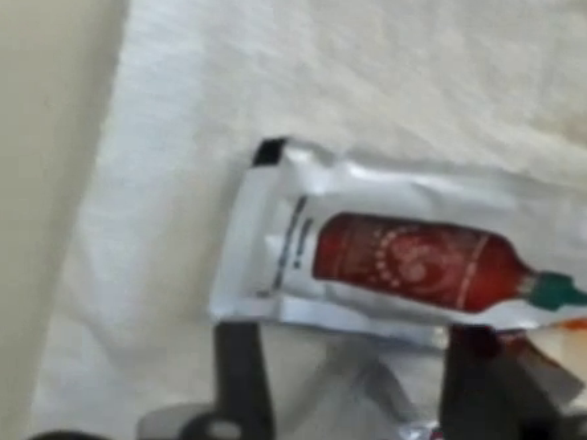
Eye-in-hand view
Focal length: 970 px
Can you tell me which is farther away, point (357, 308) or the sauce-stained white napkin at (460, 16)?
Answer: point (357, 308)
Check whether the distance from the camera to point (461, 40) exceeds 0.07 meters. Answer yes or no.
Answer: yes
